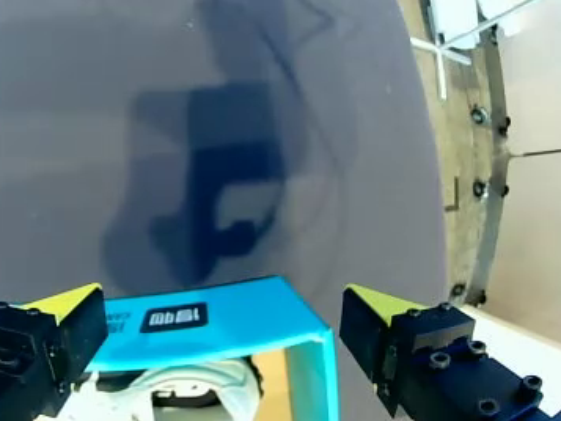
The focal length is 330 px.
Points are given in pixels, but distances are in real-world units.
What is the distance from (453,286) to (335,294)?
129.1cm

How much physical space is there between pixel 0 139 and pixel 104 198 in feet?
0.49

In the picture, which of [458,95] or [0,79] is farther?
[458,95]

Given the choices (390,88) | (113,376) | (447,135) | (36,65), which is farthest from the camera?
(447,135)

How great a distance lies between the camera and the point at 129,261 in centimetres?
31.7

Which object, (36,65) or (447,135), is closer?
(36,65)

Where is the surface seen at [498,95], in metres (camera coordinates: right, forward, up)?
(1.189, 1.410, 0.544)

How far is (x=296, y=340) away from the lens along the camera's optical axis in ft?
0.71

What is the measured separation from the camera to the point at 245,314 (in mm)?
261

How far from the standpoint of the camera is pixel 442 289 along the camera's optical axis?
41.9cm

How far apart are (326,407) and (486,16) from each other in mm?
1749

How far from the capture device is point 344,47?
0.36 meters

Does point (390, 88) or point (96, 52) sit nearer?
point (96, 52)

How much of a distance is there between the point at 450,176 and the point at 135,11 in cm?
139.3

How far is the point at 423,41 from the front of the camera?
4.136 ft

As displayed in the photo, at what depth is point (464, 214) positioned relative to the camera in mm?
1370

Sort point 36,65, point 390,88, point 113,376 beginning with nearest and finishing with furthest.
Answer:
point 113,376 < point 36,65 < point 390,88

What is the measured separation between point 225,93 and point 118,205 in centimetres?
16.2

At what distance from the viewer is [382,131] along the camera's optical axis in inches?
14.85

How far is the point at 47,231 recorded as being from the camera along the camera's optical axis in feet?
0.96

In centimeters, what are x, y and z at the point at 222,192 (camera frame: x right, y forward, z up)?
(-5.9, 33.6, 1.8)

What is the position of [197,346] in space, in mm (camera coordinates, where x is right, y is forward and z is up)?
(-54, 214, -96)

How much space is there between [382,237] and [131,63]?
347 millimetres
